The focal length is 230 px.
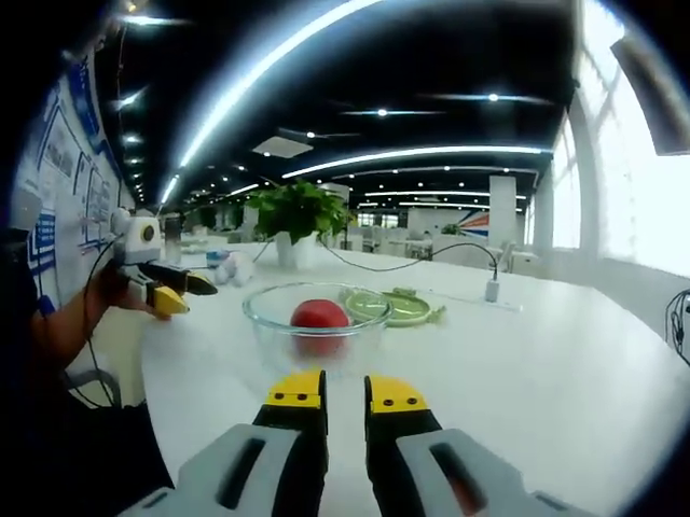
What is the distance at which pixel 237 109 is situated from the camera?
270.0 cm

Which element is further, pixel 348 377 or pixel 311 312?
pixel 311 312

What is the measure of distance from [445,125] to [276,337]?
14.072ft

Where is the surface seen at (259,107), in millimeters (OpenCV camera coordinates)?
(-1592, -2575, 2778)

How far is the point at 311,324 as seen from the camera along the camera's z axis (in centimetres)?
23.8

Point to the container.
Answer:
(264, 312)

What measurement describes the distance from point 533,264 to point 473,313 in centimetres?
288.8

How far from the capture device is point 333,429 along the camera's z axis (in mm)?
140

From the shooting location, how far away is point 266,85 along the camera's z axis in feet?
7.46

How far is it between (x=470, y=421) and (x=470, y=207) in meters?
5.94

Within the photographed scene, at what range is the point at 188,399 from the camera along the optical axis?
134 millimetres

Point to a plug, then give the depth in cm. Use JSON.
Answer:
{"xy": [492, 289], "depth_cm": 46.5}

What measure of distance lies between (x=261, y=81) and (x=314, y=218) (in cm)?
303.7

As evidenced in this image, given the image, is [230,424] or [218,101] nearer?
[230,424]

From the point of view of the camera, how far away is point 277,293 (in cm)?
29.1

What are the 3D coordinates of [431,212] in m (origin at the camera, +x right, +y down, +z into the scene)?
(1.853, -1.322, 5.374)

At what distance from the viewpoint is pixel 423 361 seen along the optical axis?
24.6 centimetres

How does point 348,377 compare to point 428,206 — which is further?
point 428,206

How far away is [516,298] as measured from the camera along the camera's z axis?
49.7cm

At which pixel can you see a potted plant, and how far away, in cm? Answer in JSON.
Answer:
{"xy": [297, 213], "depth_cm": 70.6}
